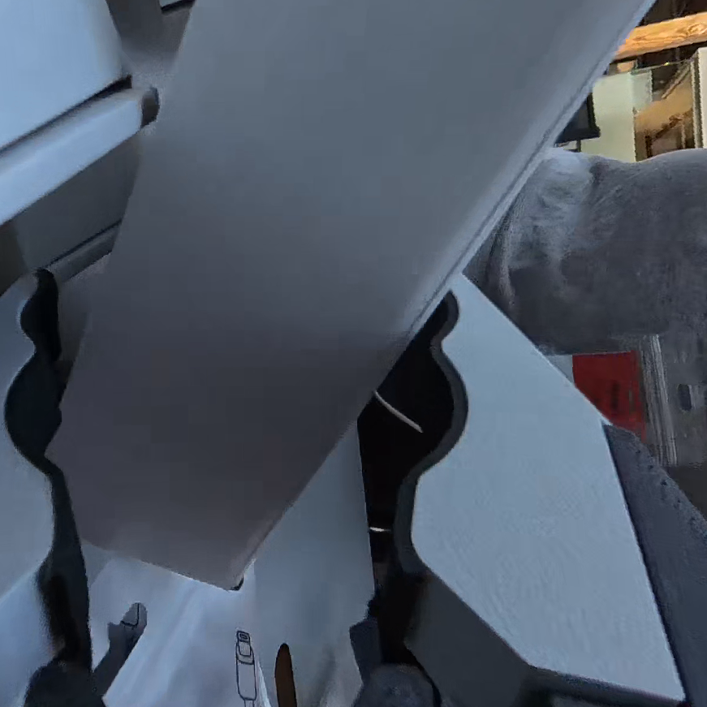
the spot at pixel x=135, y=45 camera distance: 189 mm
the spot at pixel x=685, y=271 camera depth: 417 mm
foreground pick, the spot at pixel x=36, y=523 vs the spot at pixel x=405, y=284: The spot at pixel x=36, y=523
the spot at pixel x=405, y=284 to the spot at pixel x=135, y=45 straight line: 143 mm
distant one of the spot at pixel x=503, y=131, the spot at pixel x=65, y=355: The spot at pixel x=65, y=355
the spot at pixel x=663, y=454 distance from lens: 394 mm
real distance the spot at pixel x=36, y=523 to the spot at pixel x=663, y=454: 380 mm
